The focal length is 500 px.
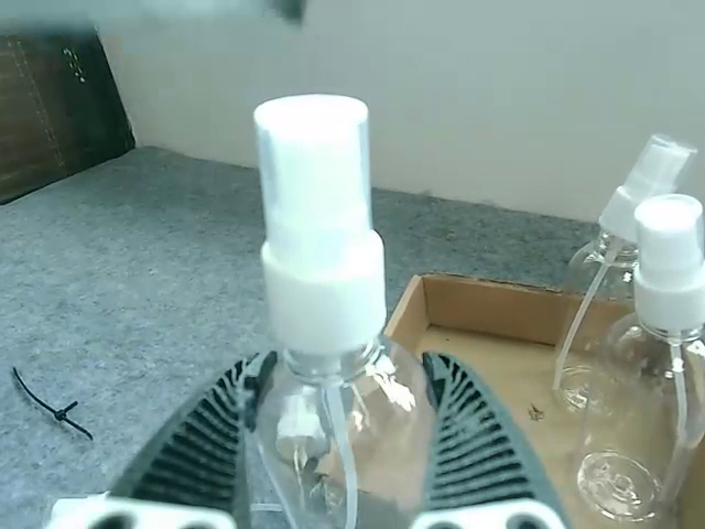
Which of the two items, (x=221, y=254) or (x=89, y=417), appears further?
(x=221, y=254)

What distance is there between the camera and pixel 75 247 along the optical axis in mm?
476

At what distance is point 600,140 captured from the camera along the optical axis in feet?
1.31

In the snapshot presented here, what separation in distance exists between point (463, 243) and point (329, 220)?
1.135 ft

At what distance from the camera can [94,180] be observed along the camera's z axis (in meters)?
0.62

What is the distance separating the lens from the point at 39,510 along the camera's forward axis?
0.809 ft

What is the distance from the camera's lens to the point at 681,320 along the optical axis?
16.0cm

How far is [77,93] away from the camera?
626 millimetres

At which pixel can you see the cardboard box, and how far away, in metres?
[496, 309], 0.308 metres

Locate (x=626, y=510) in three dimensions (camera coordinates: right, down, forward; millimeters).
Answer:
(115, 108, 219)

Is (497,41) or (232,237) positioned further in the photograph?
(232,237)

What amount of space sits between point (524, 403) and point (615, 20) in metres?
0.28

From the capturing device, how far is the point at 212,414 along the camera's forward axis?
0.10m

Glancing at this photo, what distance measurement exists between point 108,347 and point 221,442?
0.30 meters

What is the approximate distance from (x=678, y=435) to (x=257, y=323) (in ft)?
0.85

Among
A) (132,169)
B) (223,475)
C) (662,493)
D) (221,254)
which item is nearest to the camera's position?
(223,475)

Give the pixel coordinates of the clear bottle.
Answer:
[329, 442]

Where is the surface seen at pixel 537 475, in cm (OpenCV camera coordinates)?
(2.9, 3.5, 8.3)

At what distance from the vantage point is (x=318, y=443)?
0.11m
